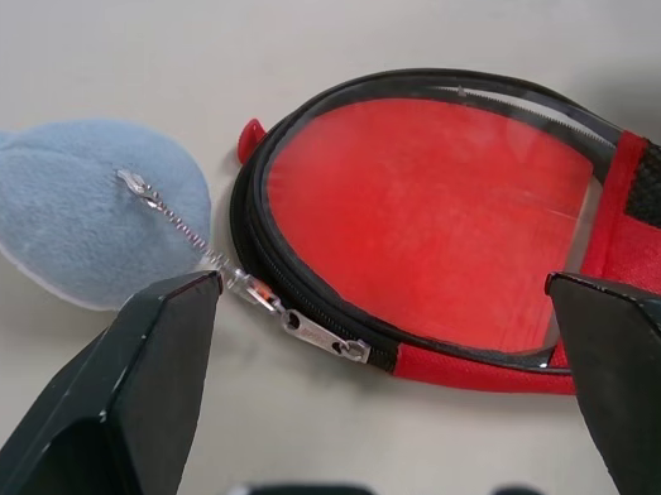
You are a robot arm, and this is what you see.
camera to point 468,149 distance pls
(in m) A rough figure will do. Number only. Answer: 0.23
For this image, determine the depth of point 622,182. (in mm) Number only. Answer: 212
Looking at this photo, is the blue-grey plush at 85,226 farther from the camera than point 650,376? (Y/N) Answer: Y.
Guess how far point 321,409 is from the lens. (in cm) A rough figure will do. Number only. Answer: 16
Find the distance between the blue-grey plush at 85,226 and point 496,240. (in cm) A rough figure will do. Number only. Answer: 15
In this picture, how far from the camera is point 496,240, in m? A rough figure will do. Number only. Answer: 0.20
